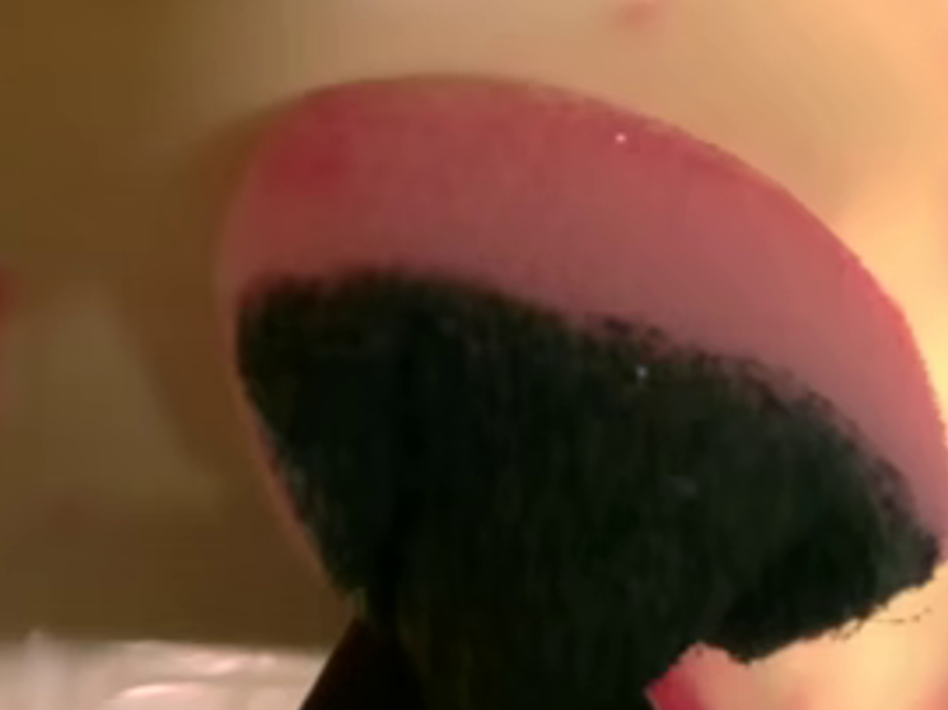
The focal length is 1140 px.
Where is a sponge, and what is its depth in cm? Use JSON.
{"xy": [592, 403], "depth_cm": 7.6}
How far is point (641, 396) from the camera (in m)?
0.078
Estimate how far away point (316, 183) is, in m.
0.080
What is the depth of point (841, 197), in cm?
9.6
